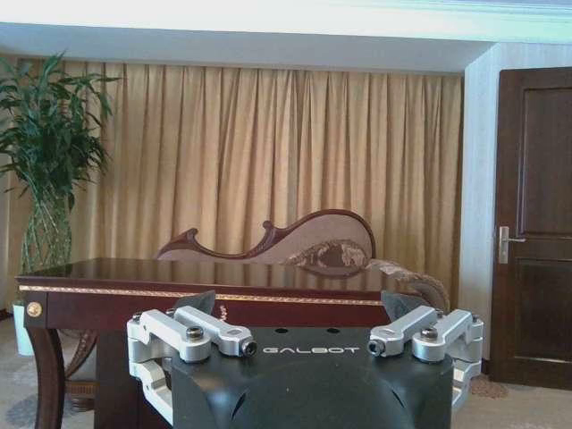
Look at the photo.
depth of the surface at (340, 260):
231 cm
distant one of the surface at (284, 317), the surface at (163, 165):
the surface at (163, 165)
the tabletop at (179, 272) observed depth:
119 cm
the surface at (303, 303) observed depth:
101 cm
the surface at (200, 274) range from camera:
117 cm
